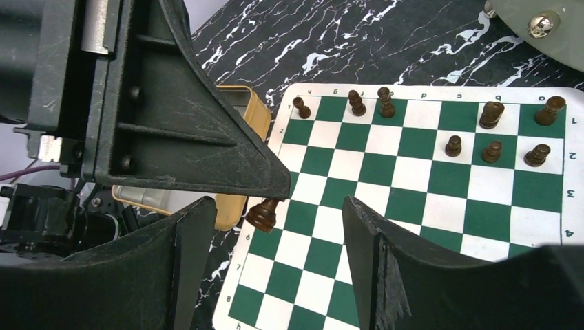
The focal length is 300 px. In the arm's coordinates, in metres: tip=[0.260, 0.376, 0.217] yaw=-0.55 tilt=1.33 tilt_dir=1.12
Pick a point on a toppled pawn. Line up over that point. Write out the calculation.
Toppled pawn: pixel (534, 158)
Spot straight below the gripper: (276, 203)
Offset right in the image ≈ 0.179 m
Offset up in the image ≈ 0.074 m
Image right, in the arm's axes = (cos(yaw), sin(yaw)) = (cos(-0.55), sin(-0.55)) = (0.853, -0.523)
Image up, in the arm's axes = (-sin(yaw), cos(yaw)) = (0.523, 0.853)
Move = offset right × image right + offset up × image up = 0.179 × (0.853, -0.523) + 0.074 × (0.523, 0.853) = (0.191, -0.030) m
Goal = tip + move = (0.260, 0.376) + (0.191, -0.030) = (0.451, 0.346) m
Length of the move = √(0.191² + (-0.030)²) = 0.193 m
Already lined up (within 0.02 m)? 0.193 ≥ 0.02, so no
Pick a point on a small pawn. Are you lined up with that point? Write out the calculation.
Small pawn: pixel (305, 111)
Spot straight below the gripper: (276, 203)
Offset right in the image ≈ -0.043 m (measured in the arm's xy plane; from this camera angle, the point appears right of the landing spot)
Offset up in the image ≈ 0.186 m
Image right, in the arm's axes = (cos(yaw), sin(yaw)) = (cos(-0.55), sin(-0.55)) = (0.853, -0.523)
Image up, in the arm's axes = (-sin(yaw), cos(yaw)) = (0.523, 0.853)
Move = offset right × image right + offset up × image up = -0.043 × (0.853, -0.523) + 0.186 × (0.523, 0.853) = (0.061, 0.181) m
Goal = tip + move = (0.260, 0.376) + (0.061, 0.181) = (0.321, 0.557) m
Length of the move = √(0.061² + 0.181²) = 0.191 m
Lined up (within 0.02 m)? 0.191 ≥ 0.02, so no
